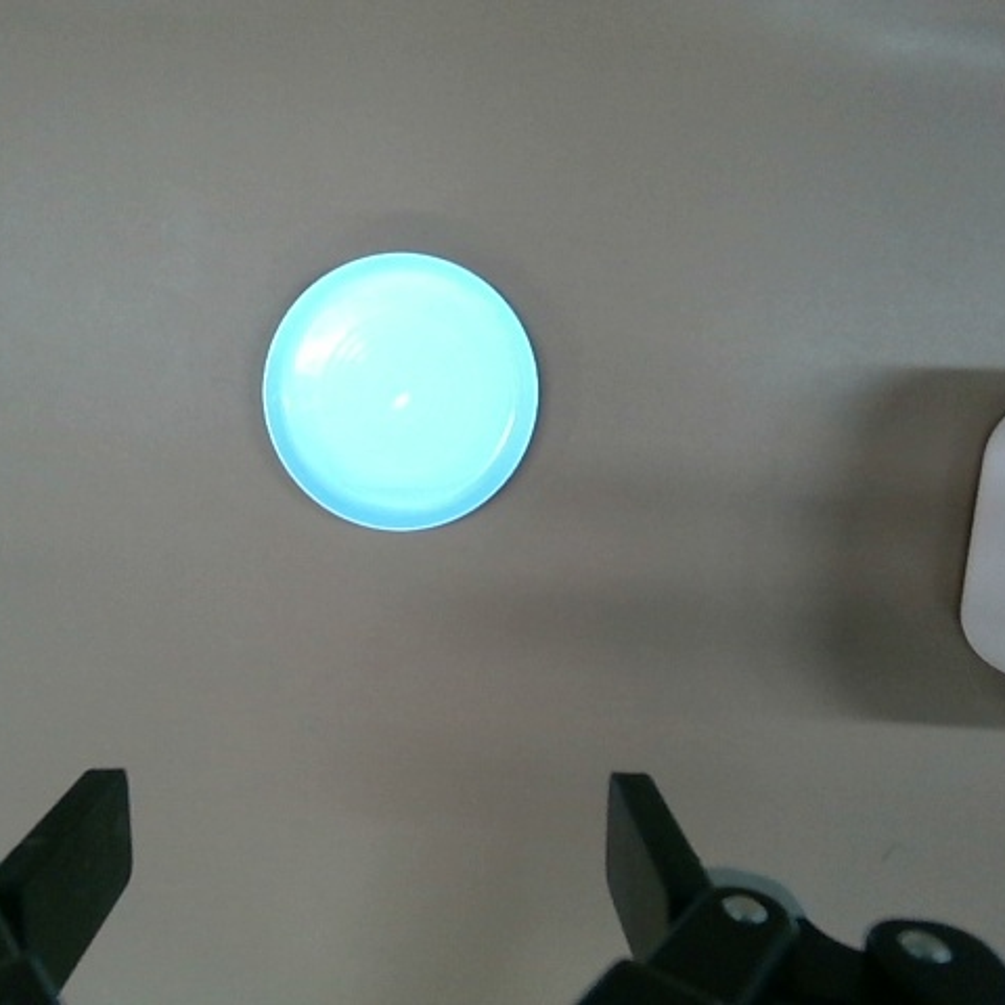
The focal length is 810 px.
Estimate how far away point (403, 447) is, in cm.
56.4
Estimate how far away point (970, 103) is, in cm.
53.3
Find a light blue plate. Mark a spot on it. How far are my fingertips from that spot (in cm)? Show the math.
Where the fingertips would meet: pixel (368, 818), depth ≈ 16.4 cm
Light blue plate: pixel (400, 394), depth ≈ 55.8 cm
Forward = object depth − fingertip depth = 55.8 − 16.4 = 39.4 cm
Right of the fingertips ≈ -0.2 cm
Down from the fingertips ≈ -14.2 cm
Total distance = √(forward² + right² + down²) = √(39.4² + (-0.2)² + (-14.2)²) = 41.9 cm
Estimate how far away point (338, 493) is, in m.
0.567
